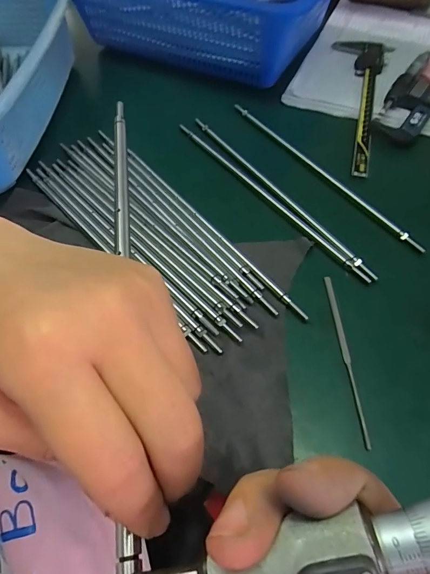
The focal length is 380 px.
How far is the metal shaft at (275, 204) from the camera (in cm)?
37.6
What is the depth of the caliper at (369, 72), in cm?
46.3
